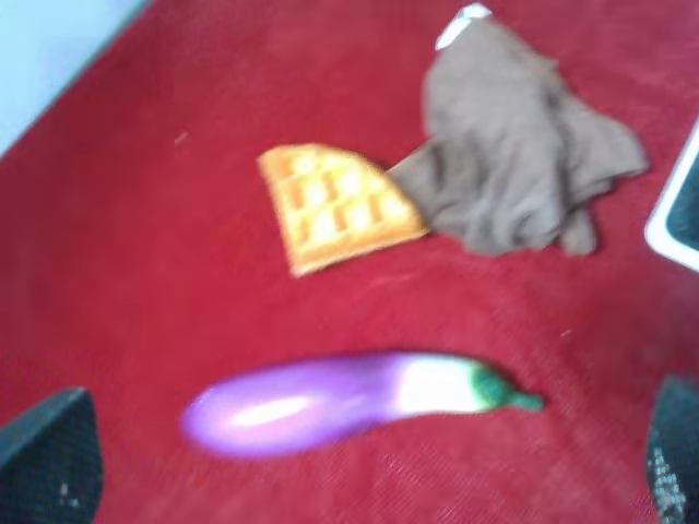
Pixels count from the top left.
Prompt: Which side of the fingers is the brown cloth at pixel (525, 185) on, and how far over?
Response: About 94mm right.

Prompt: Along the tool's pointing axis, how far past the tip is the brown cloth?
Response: Looks like 261mm.

